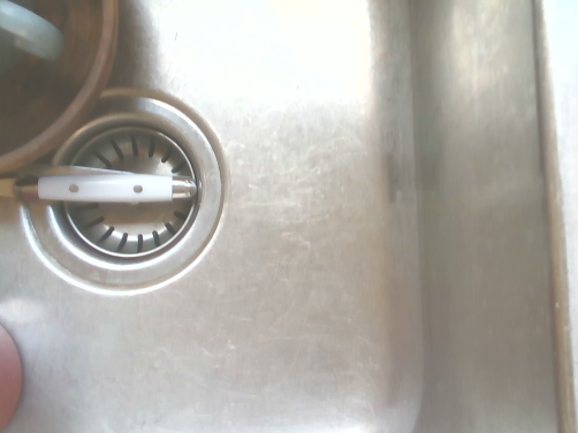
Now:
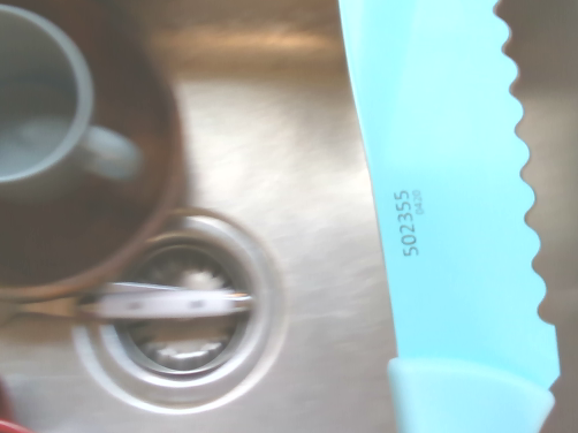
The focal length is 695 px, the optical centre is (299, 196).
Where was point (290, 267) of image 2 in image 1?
[236, 153]
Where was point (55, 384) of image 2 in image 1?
out of view
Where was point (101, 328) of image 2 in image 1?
[46, 210]
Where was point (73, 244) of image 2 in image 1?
[8, 124]
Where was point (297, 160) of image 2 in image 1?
[248, 38]
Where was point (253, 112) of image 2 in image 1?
out of view
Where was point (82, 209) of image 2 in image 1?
[17, 87]
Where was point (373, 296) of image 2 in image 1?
[323, 185]
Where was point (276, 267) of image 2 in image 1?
[222, 153]
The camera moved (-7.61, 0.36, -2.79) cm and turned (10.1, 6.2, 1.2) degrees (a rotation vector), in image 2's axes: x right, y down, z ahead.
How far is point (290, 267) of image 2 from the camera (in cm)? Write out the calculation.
In image 1: (236, 153)
Lens distortion: small
Corrected for the turn = (236, 153) rotated by (-10.1, -6.2, -1.2) degrees = (159, 278)
Disparity in x = 159 − 290 = -131 px
Pixels from centre = 159 − 299 = -140 px
Depth = (focal length × move right − pixels from centre × move ahead) / disparity = (695 × (-7.61) − (-140) × (-2.79)) / (-131) = (-5288.95 − 390.6) / (-131) = -5679.55 / (-131) = 43.4 cm
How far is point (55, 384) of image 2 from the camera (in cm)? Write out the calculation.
In image 1: out of view, so can't triangulate
Depth by eye ≈ 40.2 cm
